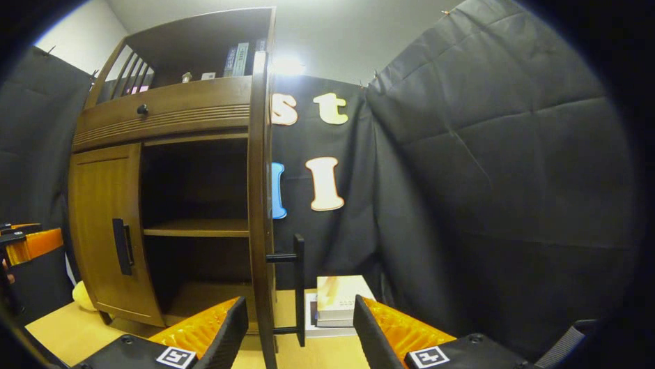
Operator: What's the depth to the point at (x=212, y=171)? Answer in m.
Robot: 0.66
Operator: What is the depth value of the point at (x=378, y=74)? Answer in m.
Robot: 1.21
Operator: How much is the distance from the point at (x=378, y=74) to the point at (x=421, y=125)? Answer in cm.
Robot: 63
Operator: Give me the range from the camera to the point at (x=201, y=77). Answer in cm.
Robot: 66
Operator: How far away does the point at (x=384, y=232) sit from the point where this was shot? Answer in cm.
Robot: 104
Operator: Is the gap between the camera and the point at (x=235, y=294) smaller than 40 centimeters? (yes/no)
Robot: no
